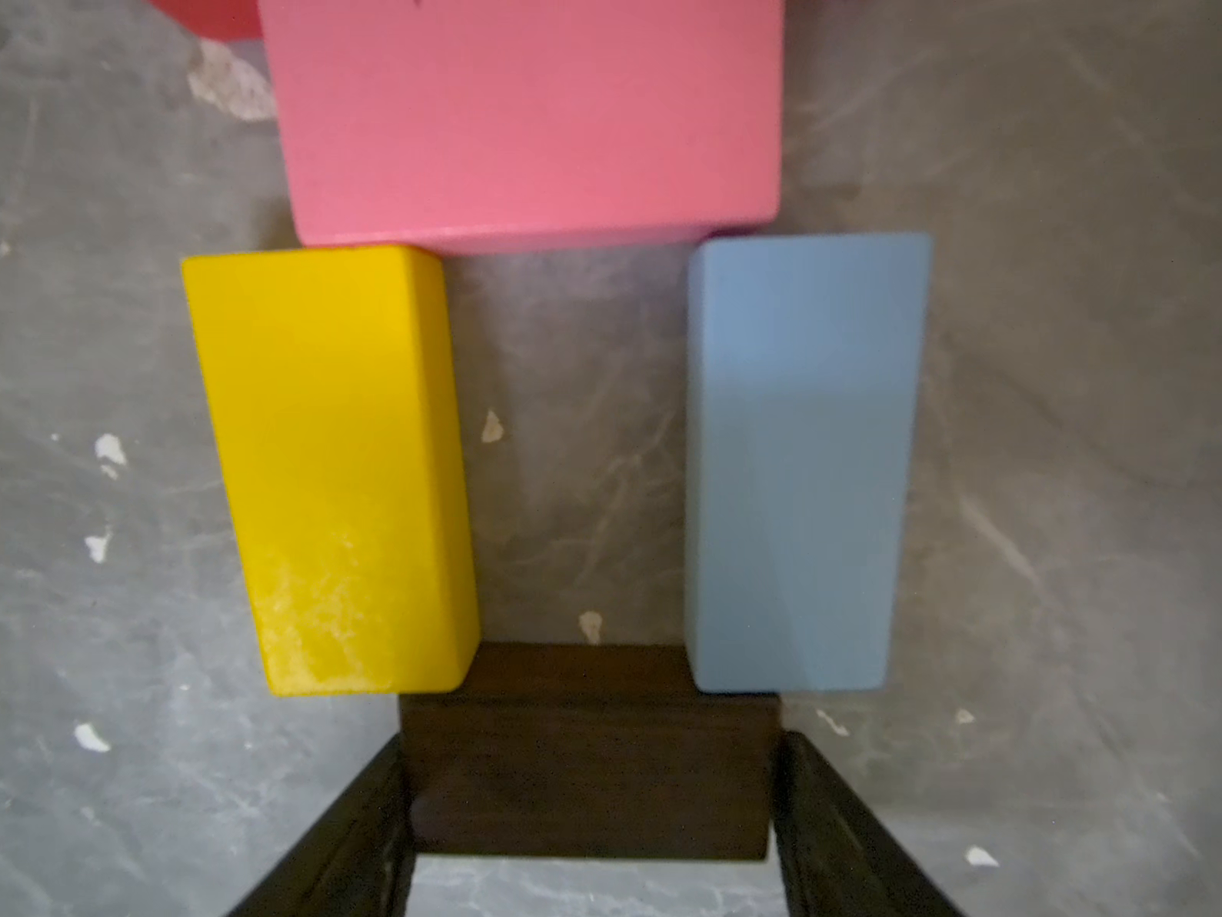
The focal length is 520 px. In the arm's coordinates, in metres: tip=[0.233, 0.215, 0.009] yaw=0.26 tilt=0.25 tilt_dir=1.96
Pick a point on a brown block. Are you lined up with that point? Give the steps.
Brown block: at (584, 798)
Spot straight below the gripper: (590, 760)
Offset right in the image ≈ 0.000 m
Offset up in the image ≈ 0.003 m
Image right, in the arm's axes = (cos(yaw), sin(yaw)) = (cos(0.26), sin(0.26)) = (0.966, 0.257)
Image up, in the arm's axes = (-sin(yaw), cos(yaw)) = (-0.257, 0.966)
Move = offset right × image right + offset up × image up = 0.000 × (0.966, 0.257) + 0.003 × (-0.257, 0.966) = (-0.001, 0.003) m
Target = tip + move = (0.233, 0.215) + (-0.001, 0.003) = (0.232, 0.218) m
Distance to move = √((-0.001)² + 0.003²) = 0.003 m
Lined up (within 0.02 m)? 0.003 < 0.02, so yes
